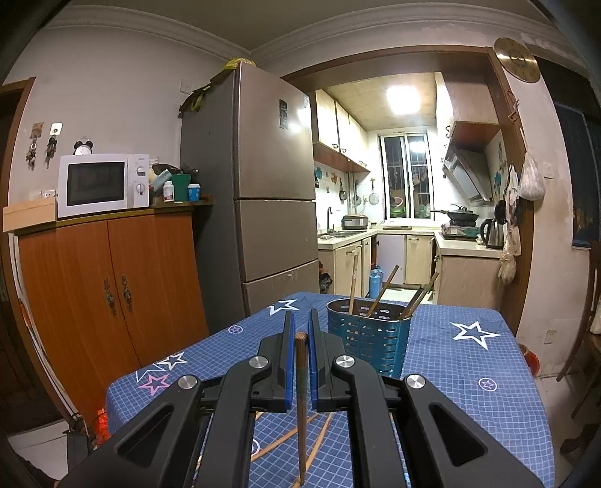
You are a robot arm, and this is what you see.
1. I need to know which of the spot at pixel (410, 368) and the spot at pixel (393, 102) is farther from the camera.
spot at pixel (393, 102)
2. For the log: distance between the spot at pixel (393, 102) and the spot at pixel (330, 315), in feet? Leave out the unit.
8.9
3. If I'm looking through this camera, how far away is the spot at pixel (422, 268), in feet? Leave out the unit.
8.7
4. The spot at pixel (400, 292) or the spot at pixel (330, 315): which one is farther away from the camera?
spot at pixel (400, 292)
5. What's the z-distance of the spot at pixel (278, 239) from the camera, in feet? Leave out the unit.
3.5
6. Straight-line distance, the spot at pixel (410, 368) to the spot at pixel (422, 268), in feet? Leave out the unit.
8.6
